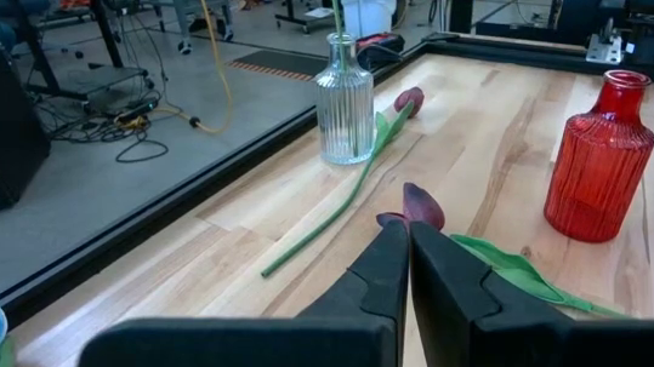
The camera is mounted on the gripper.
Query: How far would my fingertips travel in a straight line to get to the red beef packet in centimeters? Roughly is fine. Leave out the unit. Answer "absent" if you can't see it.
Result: absent
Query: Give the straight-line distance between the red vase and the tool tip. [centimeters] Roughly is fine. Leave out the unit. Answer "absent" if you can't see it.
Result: 24
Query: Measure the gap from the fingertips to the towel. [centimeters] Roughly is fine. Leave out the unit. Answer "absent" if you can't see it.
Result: absent
